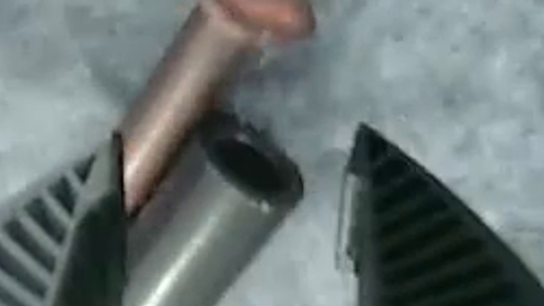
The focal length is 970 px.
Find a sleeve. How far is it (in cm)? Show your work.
Position in the image: (200, 244)
Edges: (139, 215), (234, 281)
Size in the image = √((234 − 139)² + (281 − 215)²) = 116 px
Actual size ≈ 1.6 cm
Distance = focal length × actual size ÷ size in the image = 970 × 1.6 ÷ 116 = 13.4 cm
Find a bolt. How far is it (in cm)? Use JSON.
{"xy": [222, 27], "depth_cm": 12.9}
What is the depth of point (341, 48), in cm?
13.5
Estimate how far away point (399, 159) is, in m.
0.121
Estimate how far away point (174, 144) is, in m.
0.138
